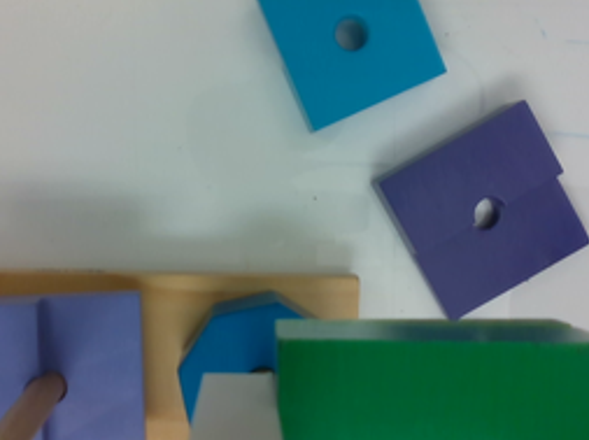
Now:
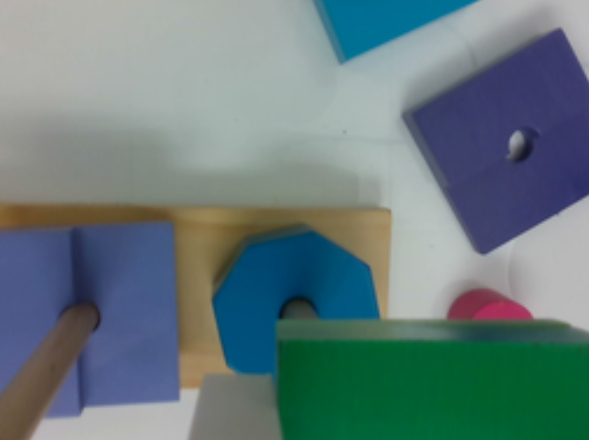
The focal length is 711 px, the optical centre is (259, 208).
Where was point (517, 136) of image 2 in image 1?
[485, 203]
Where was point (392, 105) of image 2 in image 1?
[361, 173]
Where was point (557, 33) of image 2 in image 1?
[521, 105]
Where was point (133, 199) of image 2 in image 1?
[107, 263]
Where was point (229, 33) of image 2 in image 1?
[202, 104]
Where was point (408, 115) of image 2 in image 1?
[376, 183]
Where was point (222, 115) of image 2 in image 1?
[195, 182]
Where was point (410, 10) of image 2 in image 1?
[376, 84]
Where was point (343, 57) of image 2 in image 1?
[311, 127]
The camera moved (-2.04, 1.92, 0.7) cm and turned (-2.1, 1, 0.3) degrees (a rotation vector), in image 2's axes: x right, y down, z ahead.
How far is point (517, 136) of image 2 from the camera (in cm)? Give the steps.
Match in image 1: (485, 203)
Lens distortion: small
Corrected for the turn = (485, 203) rotated by (2.1, -1, -0.3) degrees = (472, 176)
Parallax in x = 472 - 517 = -45 px
Pixels from centre = 472 - 259 = 213 px
Depth = (focal length × move right - pixels from centre × move ahead) / parallax = (711 × (-2.04) - 213 × 0.7) / (-45) = (-1450.44 - 149.1) / (-45) = -1599.54 / (-45) = 35.5 cm
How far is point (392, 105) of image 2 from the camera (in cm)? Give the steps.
Match in image 1: (361, 173)
Lens distortion: small
Corrected for the turn = (361, 173) rotated by (2.1, -1, -0.3) degrees = (348, 146)
Parallax in x = 348 - 392 = -44 px
Pixels from centre = 348 - 259 = 89 px
Depth = (focal length × move right - pixels from centre × move ahead) / parallax = (711 × (-2.04) - 89 × 0.7) / (-44) = (-1450.44 - 62.3) / (-44) = -1512.74 / (-44) = 34.4 cm
